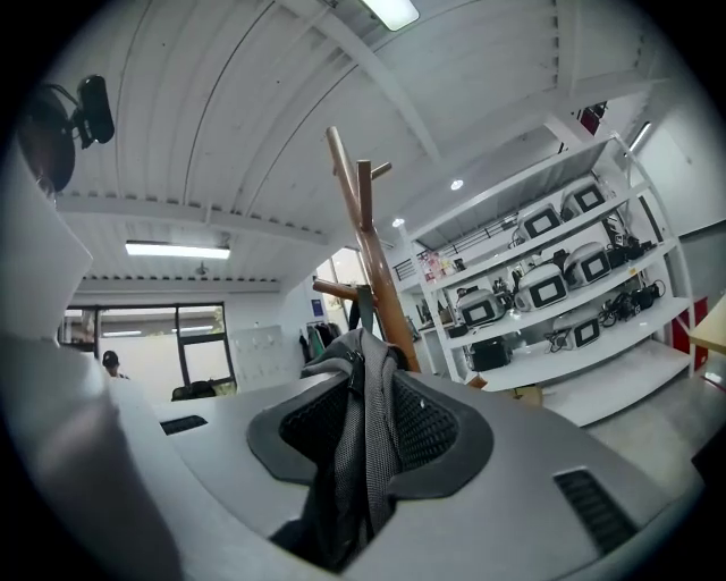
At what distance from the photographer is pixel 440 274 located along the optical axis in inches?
44.32

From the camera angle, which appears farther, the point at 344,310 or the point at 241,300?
the point at 344,310

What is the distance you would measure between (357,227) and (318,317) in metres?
4.043

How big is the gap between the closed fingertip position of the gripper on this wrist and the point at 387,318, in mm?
114

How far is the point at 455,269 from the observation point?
43.02 inches

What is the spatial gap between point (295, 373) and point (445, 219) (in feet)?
11.594

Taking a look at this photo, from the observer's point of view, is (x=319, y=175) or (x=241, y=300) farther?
(x=241, y=300)

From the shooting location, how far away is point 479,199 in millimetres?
925

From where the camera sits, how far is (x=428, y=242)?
4.559 ft

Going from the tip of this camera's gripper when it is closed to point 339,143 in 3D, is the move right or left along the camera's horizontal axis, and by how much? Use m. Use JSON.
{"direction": "left", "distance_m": 0.057}

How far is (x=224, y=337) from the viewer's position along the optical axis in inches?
99.24

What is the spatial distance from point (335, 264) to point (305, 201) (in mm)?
3359

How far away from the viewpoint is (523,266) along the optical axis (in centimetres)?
357.5

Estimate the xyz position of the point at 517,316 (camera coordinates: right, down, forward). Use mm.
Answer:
(983, 173, 923)

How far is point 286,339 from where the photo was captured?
3.206 meters

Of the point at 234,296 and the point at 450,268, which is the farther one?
the point at 234,296

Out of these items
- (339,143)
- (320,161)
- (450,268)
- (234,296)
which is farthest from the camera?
(234,296)

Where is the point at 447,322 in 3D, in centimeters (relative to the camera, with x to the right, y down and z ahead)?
(107.2, 45.5, 223.1)

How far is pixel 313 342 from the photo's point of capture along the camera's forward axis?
10.939 ft

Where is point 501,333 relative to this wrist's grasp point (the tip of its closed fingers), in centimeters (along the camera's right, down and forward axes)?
(79.8, 20.5, 75.6)

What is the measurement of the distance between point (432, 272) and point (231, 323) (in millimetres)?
3411

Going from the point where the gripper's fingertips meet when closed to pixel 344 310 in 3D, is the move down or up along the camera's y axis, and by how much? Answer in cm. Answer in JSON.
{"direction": "down", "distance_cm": 52.3}

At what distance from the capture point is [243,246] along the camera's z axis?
2.047 metres

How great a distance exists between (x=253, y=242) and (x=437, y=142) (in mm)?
2612

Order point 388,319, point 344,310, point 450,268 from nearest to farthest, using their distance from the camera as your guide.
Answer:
point 388,319
point 450,268
point 344,310

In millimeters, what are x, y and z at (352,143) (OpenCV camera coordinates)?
(-165, -1342, 1276)

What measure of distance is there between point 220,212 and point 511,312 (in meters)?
2.837
